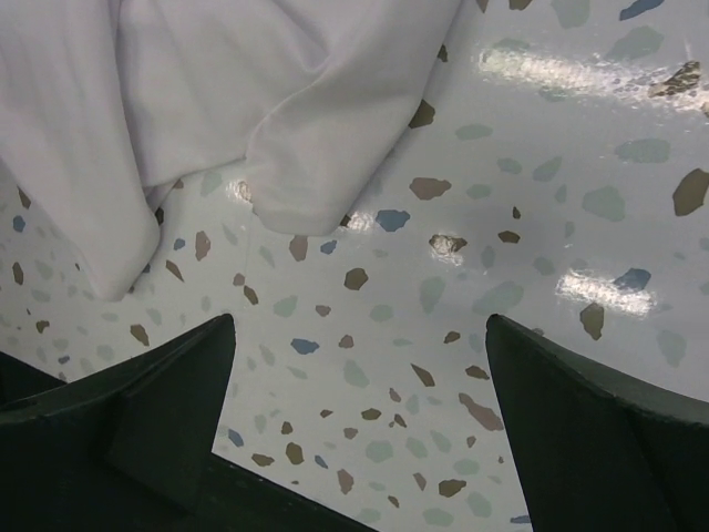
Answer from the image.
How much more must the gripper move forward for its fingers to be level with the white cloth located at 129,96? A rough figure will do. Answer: Measured along the approach axis, the fingertips are short of the white cloth located at 129,96 by 15 cm.
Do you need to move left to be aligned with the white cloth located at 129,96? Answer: yes
